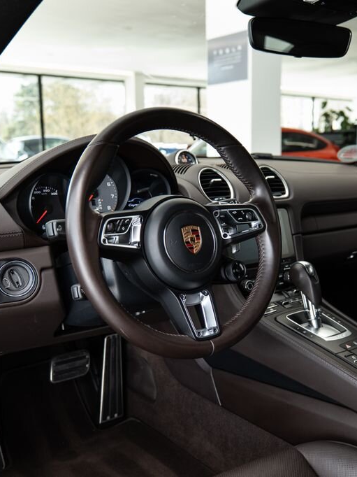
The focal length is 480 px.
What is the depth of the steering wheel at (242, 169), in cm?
69.8
